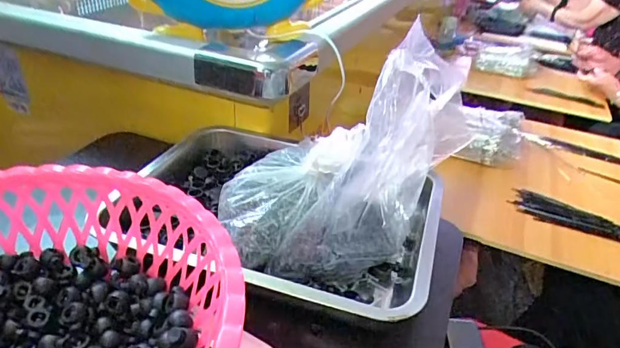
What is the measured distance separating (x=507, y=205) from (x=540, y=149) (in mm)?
201

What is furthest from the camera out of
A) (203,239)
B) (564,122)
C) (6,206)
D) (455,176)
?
(564,122)

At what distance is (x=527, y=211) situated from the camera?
3.025 ft

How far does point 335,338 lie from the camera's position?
38.7cm

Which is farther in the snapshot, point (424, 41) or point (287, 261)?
point (424, 41)

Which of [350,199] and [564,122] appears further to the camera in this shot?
[564,122]

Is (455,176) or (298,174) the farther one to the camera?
(455,176)

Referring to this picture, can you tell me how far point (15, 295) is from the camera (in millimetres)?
351

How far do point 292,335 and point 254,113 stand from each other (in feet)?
1.024

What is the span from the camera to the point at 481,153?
1.082 meters

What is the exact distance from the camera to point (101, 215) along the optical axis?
40.7cm

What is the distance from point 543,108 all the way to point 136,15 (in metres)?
1.333

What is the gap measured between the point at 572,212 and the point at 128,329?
0.903 metres

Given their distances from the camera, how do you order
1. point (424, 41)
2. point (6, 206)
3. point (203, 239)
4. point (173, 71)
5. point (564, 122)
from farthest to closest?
point (564, 122) → point (173, 71) → point (424, 41) → point (6, 206) → point (203, 239)

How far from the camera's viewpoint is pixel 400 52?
423mm

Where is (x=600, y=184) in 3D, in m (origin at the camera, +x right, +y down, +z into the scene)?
(0.658, 0.025, 1.015)

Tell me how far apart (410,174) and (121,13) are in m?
0.482

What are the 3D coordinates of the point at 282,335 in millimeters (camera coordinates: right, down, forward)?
(-24, 138, 386)

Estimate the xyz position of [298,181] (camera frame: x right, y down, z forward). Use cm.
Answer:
(-1.2, 0.8, 44.4)

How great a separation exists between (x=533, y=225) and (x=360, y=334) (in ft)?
2.157

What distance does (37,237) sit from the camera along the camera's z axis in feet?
1.262

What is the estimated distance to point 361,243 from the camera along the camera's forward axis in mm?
418

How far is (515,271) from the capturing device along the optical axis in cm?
150.7
